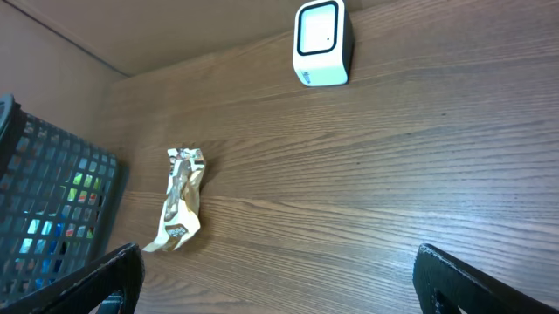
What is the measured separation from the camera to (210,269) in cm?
50.3

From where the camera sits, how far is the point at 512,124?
0.35 m

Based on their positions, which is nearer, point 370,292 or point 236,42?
point 370,292

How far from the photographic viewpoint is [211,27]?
0.67 m

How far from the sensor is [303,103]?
0.53 meters

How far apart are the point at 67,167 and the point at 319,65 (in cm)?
56.5

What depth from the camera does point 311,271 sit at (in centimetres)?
41.1

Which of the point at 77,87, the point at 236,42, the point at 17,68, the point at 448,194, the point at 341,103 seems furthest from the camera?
the point at 77,87

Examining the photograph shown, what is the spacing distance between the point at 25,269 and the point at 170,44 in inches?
23.65

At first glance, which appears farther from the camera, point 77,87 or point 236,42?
point 77,87

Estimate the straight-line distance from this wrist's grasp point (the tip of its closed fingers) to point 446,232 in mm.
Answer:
330

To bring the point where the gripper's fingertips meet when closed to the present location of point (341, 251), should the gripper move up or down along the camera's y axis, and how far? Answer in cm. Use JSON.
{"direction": "down", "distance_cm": 10.1}

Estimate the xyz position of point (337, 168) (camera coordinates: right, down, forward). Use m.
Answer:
(0.096, 0.021, 0.446)

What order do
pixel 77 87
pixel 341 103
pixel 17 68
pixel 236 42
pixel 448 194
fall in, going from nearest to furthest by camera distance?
pixel 448 194, pixel 341 103, pixel 236 42, pixel 17 68, pixel 77 87

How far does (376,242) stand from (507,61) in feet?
0.98

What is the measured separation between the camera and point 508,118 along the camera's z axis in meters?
0.35

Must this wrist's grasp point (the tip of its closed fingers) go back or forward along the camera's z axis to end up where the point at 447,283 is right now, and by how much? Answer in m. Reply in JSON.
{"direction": "back", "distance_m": 0.019}

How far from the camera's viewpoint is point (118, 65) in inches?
36.81

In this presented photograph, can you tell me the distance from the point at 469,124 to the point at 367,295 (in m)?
0.26

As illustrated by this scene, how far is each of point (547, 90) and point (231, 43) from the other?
1.998 feet

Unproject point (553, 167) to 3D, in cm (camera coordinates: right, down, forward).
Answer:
(30.9, 1.4, 31.4)

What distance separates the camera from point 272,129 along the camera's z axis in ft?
1.77

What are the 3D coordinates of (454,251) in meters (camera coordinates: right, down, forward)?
(0.211, 0.114, 0.333)

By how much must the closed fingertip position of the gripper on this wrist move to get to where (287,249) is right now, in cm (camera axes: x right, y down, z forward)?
(1.7, 11.3, 34.7)

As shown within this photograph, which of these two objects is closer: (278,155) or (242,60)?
(278,155)

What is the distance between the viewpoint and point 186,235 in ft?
1.71

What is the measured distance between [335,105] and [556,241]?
323mm
